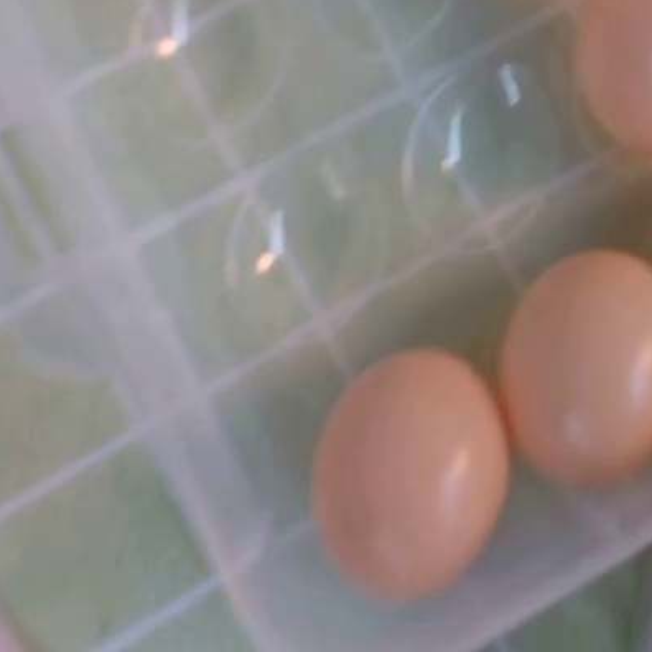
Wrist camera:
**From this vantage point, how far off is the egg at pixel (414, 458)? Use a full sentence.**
From the lens, the egg at pixel (414, 458) is about 20.5 centimeters away.

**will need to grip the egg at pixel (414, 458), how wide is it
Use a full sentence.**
Edge to edge, the egg at pixel (414, 458) spans 4.1 centimeters.

